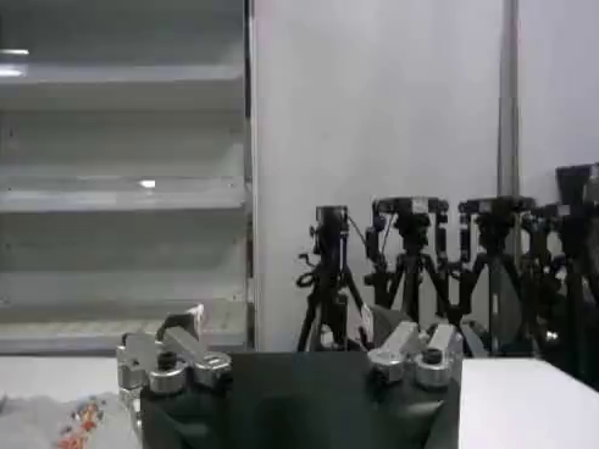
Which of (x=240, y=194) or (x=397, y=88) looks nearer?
(x=240, y=194)

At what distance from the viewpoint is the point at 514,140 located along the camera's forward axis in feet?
5.810

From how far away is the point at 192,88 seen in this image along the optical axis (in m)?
1.190

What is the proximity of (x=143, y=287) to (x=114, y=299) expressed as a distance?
0.363 feet

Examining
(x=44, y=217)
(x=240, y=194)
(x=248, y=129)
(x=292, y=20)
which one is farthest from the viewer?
(x=292, y=20)

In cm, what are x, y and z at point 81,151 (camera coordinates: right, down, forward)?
(-77.9, -25.8, 139.5)

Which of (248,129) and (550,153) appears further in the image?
(550,153)

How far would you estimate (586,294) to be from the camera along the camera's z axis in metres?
1.225

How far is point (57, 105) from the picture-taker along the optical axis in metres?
1.299

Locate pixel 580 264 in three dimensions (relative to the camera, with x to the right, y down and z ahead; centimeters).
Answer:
(87.4, 12.4, 130.0)

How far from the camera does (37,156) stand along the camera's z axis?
1376 millimetres

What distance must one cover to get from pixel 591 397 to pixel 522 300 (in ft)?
2.364

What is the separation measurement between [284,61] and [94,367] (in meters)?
1.380

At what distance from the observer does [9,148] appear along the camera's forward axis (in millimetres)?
1365

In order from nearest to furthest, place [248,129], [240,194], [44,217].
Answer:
[248,129] → [240,194] → [44,217]

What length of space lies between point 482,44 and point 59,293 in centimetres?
194.8

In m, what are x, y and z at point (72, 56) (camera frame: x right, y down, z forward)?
(-0.831, -0.612, 1.431)

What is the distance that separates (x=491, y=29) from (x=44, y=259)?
1.996 m

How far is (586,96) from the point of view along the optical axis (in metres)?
1.818

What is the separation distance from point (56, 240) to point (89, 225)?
12.7 cm

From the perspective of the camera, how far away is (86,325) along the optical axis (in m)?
1.115

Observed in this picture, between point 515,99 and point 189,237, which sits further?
point 515,99

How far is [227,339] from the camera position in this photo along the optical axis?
3.385 ft
